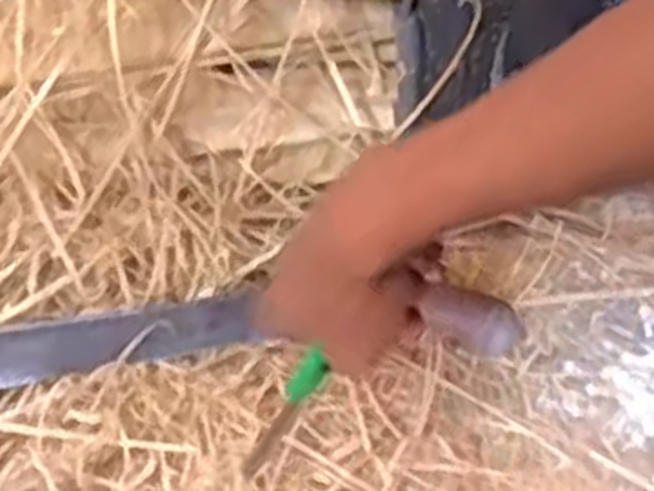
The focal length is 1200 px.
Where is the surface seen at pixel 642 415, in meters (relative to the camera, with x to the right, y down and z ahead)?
(0.202, 0.109, 0.761)

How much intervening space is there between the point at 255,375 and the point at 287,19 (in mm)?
217

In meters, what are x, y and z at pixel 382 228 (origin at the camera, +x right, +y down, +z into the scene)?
(0.021, -0.007, 0.458)

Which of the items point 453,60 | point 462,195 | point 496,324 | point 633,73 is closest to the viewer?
point 633,73

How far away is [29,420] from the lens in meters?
0.706

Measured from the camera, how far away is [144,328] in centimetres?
72.0

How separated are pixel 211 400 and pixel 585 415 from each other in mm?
235

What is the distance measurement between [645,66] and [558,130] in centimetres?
4.0

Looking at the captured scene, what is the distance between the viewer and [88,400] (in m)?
0.717

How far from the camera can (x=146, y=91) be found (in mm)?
712

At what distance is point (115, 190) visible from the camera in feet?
2.356

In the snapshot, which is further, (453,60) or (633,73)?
(453,60)

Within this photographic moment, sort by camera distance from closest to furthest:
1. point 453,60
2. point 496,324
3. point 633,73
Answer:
point 633,73 < point 453,60 < point 496,324

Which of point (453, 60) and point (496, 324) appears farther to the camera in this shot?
point (496, 324)

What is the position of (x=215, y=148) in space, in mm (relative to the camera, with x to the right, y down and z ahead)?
(-68, -60, 743)

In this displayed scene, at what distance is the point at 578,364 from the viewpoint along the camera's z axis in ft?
2.526

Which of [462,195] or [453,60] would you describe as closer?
[462,195]

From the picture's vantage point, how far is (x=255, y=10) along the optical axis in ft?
2.373

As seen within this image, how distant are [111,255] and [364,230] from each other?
0.288 m

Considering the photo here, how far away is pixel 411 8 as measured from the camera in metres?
0.722

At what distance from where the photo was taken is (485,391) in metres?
0.760

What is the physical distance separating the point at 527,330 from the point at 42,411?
11.81 inches

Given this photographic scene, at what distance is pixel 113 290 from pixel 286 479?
0.494 feet
